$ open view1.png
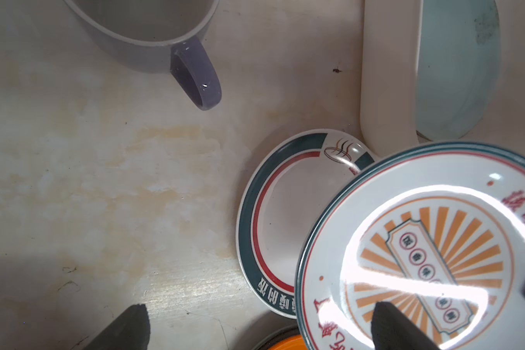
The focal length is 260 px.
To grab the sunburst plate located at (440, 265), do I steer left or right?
right
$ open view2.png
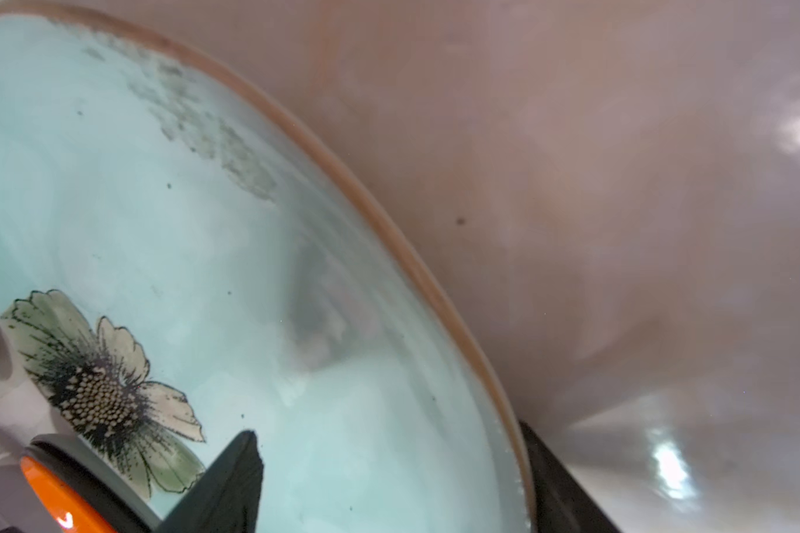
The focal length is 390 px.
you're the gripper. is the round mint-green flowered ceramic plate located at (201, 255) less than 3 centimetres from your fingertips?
nope
